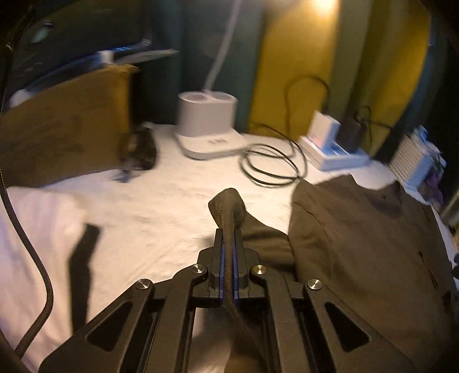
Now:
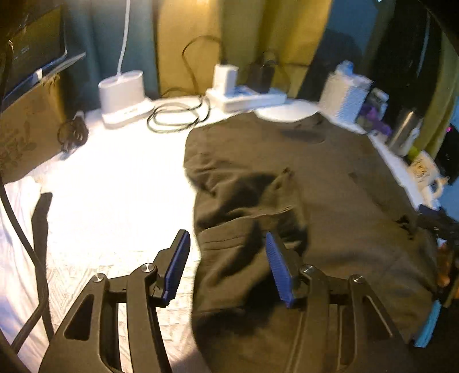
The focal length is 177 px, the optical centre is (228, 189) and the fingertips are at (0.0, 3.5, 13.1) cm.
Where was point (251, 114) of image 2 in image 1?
[349, 178]
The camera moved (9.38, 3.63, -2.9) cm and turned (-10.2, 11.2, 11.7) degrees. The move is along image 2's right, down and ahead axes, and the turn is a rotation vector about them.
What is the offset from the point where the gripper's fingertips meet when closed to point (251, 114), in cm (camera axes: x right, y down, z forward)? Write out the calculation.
In image 1: (349, 178)
Lens distortion: too large to triangulate
Depth by eye: about 28.6 cm
Right of the camera: about 4.0 cm
Down from the camera: about -13.2 cm
From the fingertips = (right, down, depth) - fingertips = (4.0, -13.2, 28.6) - (0.0, 3.5, 13.1) = (4.0, -16.7, 15.5) cm
Between the fingers? no
